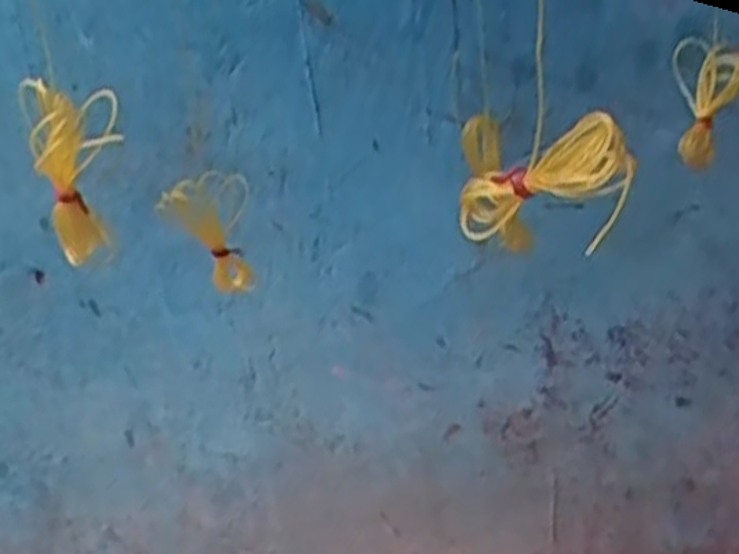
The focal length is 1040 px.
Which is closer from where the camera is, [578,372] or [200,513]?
[578,372]

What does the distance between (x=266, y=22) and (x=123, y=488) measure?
47.0cm

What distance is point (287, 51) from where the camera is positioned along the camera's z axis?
81.4 centimetres

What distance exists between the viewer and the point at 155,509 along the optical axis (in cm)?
99.3

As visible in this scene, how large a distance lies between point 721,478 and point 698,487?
0.021 meters

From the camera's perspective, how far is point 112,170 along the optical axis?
0.876m

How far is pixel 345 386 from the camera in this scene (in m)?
0.915

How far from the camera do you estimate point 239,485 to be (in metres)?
0.971

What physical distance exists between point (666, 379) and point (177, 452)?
0.447 meters

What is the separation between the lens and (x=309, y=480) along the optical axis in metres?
0.959

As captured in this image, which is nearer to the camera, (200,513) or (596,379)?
(596,379)

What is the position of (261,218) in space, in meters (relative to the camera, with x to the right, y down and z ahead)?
(-0.090, -0.049, 0.861)

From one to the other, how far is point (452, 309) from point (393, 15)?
24.5 centimetres

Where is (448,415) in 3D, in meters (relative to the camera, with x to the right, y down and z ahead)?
(0.069, 0.121, 0.910)

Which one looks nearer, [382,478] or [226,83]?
[226,83]

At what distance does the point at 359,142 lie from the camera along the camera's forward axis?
2.736 ft

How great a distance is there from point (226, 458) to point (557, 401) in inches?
12.18

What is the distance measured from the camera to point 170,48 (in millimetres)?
824

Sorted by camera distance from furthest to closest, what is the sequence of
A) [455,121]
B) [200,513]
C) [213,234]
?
[200,513]
[455,121]
[213,234]

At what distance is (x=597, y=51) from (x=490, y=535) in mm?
442

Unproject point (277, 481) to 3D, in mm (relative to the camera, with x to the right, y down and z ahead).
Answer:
(-86, 191, 964)

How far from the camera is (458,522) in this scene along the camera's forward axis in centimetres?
94.7

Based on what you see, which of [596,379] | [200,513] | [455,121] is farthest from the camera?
[200,513]
